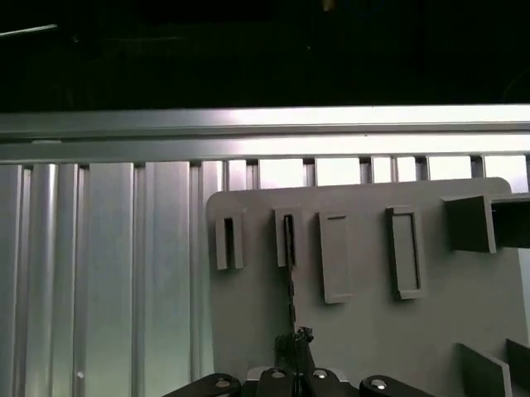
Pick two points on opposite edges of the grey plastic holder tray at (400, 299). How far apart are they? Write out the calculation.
Actual size: about 20.8 cm
Edge pixels: (211, 287), (521, 287)
Size in pixels = 521 - 211 = 310 px
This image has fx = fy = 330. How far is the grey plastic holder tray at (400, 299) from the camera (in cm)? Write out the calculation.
Distance from the camera = focal length * actual size / size in pixels = 330 * 20.8 / 310 = 22.1 cm
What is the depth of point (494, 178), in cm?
22.4
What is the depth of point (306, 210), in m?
0.218
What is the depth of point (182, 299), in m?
0.219
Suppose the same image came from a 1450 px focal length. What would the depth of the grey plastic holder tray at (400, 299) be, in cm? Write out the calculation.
Distance from the camera = focal length * actual size / size in pixels = 1450 * 20.8 / 310 = 97.3 cm
